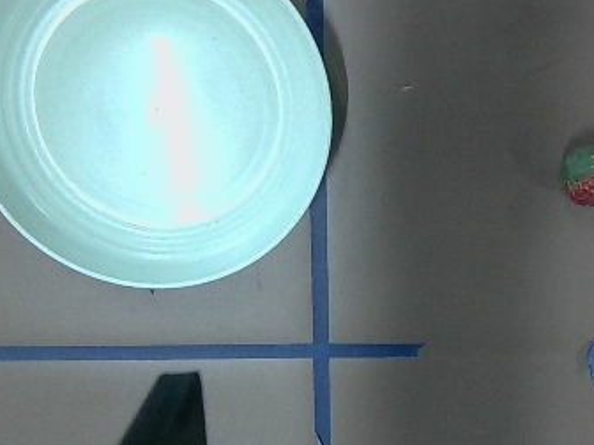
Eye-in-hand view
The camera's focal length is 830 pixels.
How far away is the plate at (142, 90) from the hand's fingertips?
About 13.6 inches.
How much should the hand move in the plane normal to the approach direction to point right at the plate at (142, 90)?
Left: 6.1 inches, up: 1.2 inches.
